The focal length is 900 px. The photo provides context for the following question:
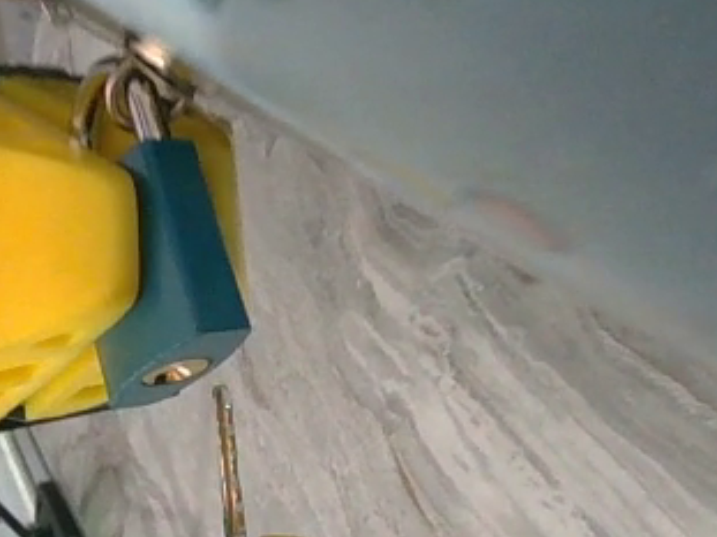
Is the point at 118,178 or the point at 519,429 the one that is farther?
the point at 519,429

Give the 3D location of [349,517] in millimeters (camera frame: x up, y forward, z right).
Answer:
(-74, 272, -3)

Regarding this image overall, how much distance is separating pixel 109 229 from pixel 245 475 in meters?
0.246

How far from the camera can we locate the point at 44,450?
0.606 m

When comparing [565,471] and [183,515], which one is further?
[183,515]

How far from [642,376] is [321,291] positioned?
12.2 cm

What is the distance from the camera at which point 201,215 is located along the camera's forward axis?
4.12 inches

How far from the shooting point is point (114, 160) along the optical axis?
0.349 ft

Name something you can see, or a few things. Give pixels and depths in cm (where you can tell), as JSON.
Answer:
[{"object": "bench", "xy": [423, 390], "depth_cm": 24.1}, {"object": "keyhole", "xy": [174, 369]}, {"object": "key", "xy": [229, 469]}, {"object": "padlock", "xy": [187, 277], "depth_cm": 10.1}]

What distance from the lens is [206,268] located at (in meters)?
0.103

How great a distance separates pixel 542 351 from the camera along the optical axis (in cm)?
20.4

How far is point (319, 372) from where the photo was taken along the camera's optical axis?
0.938ft

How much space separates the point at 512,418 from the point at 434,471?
3.4cm

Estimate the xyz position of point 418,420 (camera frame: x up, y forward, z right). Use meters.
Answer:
(-0.040, 0.243, 0.015)

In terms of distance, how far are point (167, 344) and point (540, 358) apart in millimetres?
119

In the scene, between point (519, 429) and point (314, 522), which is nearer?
point (519, 429)

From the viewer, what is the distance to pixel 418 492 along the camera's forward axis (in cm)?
24.3

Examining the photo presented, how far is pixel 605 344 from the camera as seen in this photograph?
0.624ft
